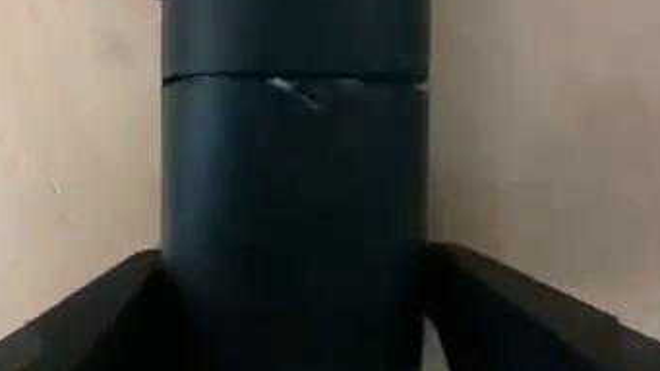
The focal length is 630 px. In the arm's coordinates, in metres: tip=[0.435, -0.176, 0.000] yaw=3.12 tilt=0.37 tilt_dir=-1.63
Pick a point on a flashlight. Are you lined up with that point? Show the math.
Flashlight: at (295, 252)
Spot straight below the gripper: (303, 268)
Error right in the picture: about -0.003 m
Error up in the picture: about 0.007 m
Picture right, in the arm's axes = (cos(yaw), sin(yaw)) = (cos(3.12), sin(3.12)) = (-1.000, 0.022)
Picture up, in the arm's axes = (-sin(yaw), cos(yaw)) = (-0.022, -1.000)
Move = error right * picture right + error up * picture up = -0.003 * (-1.000, 0.022) + 0.007 * (-0.022, -1.000) = (0.003, -0.007) m
Goal = tip + move = (0.435, -0.176) + (0.003, -0.007) = (0.438, -0.183) m
Distance to move = sqrt(0.003^2 + (-0.007)^2) = 0.008 m
Lined up (within 0.02 m)? 0.008 < 0.02, so yes
